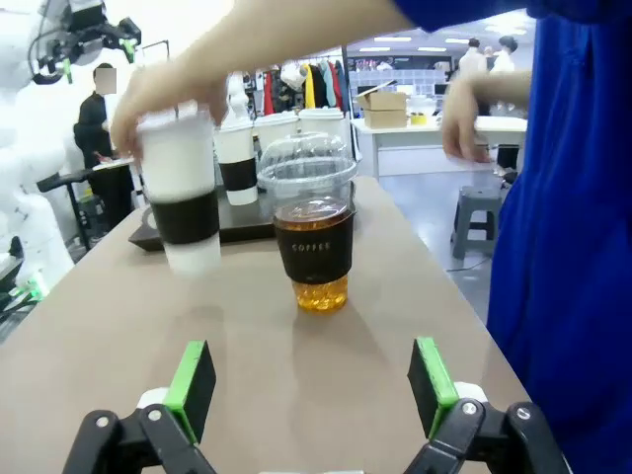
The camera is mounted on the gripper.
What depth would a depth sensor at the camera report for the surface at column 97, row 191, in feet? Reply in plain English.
The surface at column 97, row 191 sits 9.8 feet from the camera.
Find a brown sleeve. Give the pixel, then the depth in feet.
column 185, row 202, 1.1 feet
